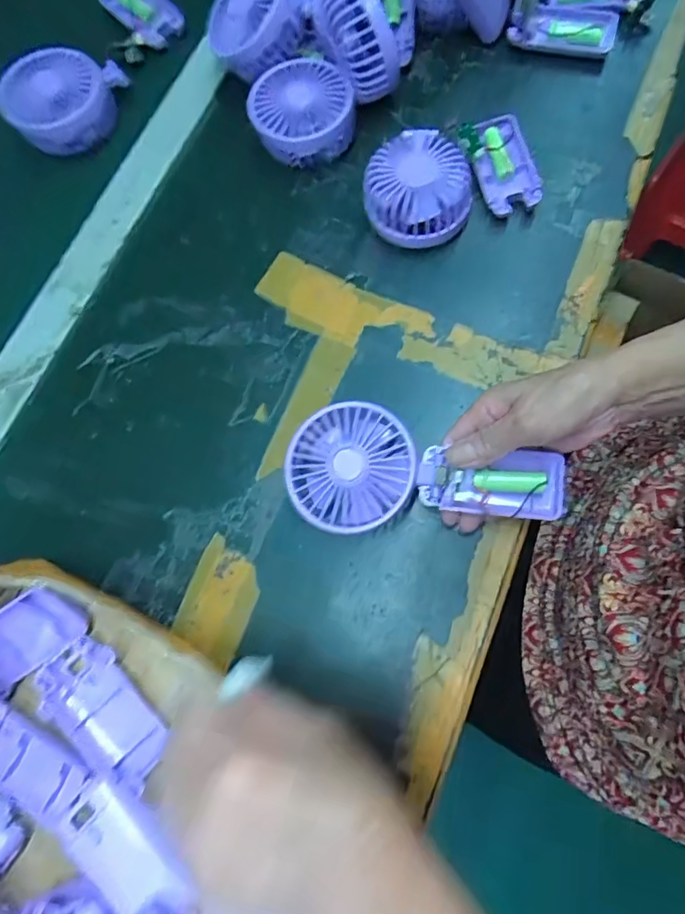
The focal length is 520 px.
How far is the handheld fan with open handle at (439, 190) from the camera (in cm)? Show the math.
Edges: (364, 212), (528, 148)
True size ≈ 14.4 cm
Size in the image = √((528 - 364)² + (212 - 148)²) = 176 px
Distance = focal length · true size / size in the image = 520 · 14.4 / 176 = 42.5 cm
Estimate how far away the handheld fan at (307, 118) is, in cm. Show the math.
Edges: (300, 57), (300, 167)
True size ≈ 9.5 cm
Size in the image = 167 - 57 = 110 px
Distance = focal length · true size / size in the image = 520 · 9.5 / 110 = 44.9 cm
